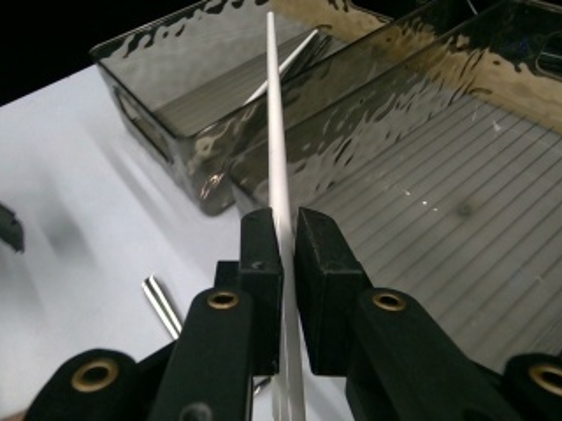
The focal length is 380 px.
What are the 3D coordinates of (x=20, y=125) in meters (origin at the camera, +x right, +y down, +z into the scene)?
(-0.268, -0.088, 0.367)

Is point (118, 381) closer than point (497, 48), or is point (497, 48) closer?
point (118, 381)

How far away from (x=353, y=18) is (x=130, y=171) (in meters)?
0.279

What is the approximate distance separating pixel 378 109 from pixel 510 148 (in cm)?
11.2

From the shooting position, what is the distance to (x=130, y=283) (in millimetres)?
246

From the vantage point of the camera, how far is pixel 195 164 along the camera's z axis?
233 mm

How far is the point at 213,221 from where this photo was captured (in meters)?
0.274

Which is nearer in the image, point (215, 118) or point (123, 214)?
point (123, 214)

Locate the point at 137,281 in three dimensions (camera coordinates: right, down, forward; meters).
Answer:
(-0.095, 0.047, 0.246)

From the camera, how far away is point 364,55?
27.8 centimetres

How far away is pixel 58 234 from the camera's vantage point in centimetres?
27.6

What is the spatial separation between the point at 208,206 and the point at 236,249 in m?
0.038

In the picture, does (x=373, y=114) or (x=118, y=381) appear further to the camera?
(x=373, y=114)

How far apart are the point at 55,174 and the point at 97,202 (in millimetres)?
63

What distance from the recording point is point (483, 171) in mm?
286

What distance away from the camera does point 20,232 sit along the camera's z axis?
0.710ft

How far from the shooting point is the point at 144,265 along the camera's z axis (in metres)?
0.254

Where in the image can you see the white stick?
(276, 132)
